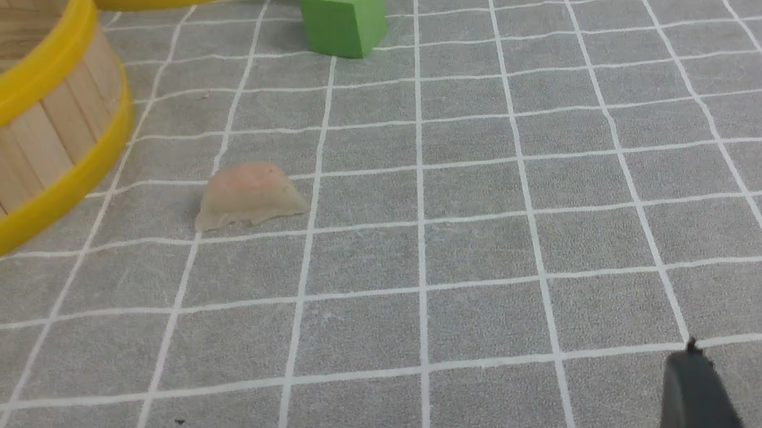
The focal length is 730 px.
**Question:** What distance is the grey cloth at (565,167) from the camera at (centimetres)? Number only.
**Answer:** 34.0

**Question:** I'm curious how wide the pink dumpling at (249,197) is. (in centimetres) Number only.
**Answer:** 4.2

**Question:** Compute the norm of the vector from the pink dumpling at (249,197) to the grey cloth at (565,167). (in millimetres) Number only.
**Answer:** 144

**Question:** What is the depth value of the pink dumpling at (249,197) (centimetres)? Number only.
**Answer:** 33.1

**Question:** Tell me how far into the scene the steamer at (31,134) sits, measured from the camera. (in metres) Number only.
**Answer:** 0.306

